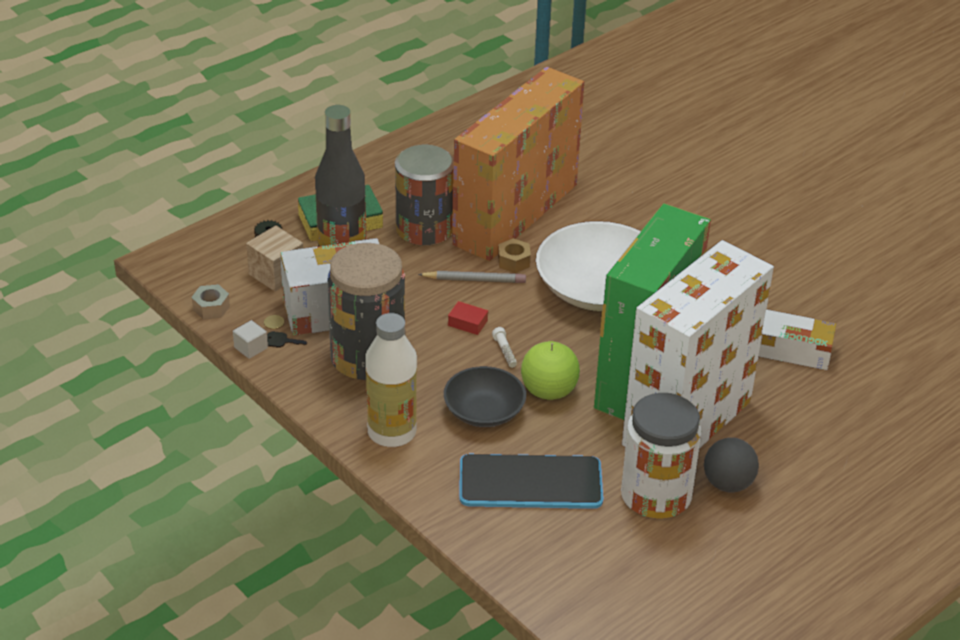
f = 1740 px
camera range to the nut at pixel (210,302) - 208 cm.
more remote of pixel (85,126) and the phone at pixel (530,481) - Pixel (85,126).
distance between the phone at pixel (530,481) and pixel (864,45) - 106 cm.
greater camera distance (pixel (864,45), pixel (777,328)) - Pixel (864,45).
